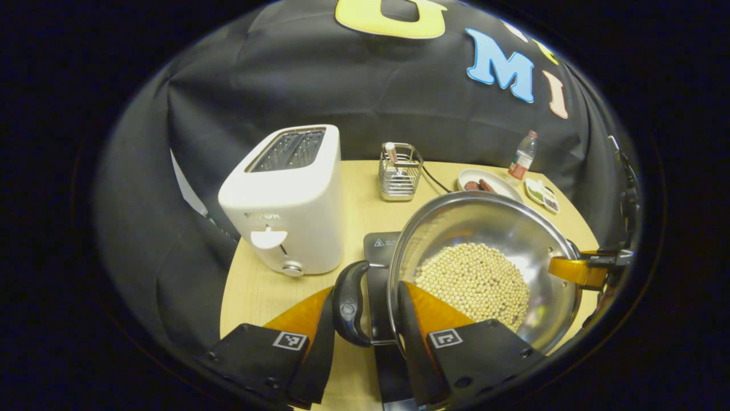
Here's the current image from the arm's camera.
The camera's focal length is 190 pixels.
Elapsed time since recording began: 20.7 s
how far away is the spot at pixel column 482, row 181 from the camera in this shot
About 16.9 inches

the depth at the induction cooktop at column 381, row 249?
About 9.7 inches

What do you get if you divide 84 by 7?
Dividing 84 by 7 gives 12.

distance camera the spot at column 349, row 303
About 4.3 inches

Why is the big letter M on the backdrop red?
The letter M is actually blue, not red.

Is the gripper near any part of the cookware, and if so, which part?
Yes, its fingers are on either side of the black handle.

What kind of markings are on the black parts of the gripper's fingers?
Square black-and-white tags

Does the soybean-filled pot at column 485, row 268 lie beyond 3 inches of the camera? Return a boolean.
True

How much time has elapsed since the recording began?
20.7 seconds

